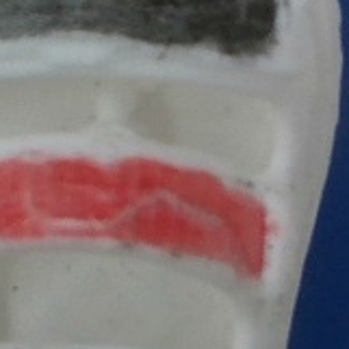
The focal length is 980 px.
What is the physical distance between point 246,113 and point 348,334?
85 millimetres

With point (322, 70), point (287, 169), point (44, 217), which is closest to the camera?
point (44, 217)

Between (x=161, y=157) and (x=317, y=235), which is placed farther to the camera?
(x=317, y=235)

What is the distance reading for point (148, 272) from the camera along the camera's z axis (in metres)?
0.101

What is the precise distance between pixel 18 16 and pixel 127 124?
0.016 m

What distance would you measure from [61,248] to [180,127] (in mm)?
19

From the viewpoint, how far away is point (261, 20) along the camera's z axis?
0.101m

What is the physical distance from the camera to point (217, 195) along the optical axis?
0.337 feet

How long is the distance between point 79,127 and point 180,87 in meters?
0.012

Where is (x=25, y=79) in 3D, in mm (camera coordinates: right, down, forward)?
(-15, -10, 101)

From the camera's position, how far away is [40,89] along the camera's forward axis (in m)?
0.101

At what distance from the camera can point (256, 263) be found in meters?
0.105

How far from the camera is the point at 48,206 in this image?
0.097 metres

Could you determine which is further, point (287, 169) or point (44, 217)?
point (287, 169)

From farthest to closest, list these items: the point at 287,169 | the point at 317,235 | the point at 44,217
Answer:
1. the point at 317,235
2. the point at 287,169
3. the point at 44,217

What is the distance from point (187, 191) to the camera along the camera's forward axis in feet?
0.332

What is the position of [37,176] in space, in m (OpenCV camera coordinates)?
(-0.013, 0.000, 0.097)

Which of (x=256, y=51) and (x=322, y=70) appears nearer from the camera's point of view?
(x=256, y=51)

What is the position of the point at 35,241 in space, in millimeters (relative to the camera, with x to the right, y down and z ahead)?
(-14, 7, 97)

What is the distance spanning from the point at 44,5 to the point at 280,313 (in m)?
0.071

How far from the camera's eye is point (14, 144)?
0.099 metres

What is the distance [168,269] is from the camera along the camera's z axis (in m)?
0.101

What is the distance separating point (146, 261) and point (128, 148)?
0.012 meters
